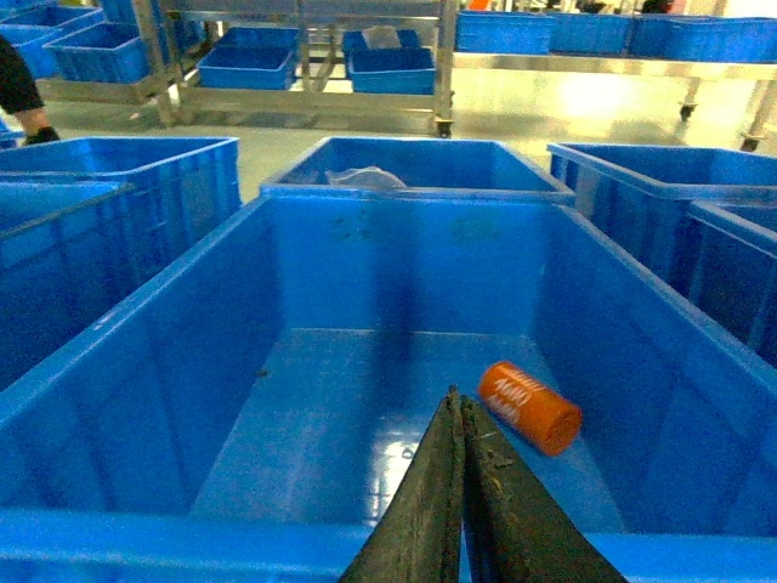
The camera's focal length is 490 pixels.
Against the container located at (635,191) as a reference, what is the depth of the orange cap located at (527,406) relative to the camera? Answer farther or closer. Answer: closer
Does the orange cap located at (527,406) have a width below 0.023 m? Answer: Nope.
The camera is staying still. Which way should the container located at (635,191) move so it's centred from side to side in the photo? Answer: left
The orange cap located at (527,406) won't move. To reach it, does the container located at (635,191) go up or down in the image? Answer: down
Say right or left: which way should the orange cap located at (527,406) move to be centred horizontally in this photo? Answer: left
